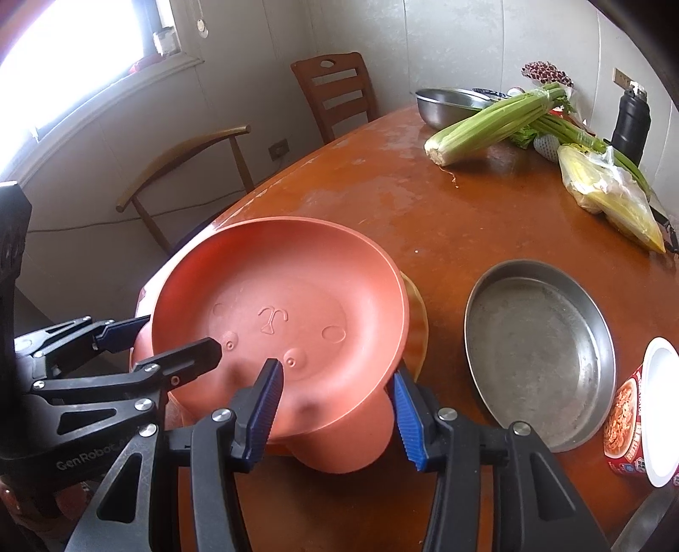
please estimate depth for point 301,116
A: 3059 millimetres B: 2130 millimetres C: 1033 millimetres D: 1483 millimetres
C
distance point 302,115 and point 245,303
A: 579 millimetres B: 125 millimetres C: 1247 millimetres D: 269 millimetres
C
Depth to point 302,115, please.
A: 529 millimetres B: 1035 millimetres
B
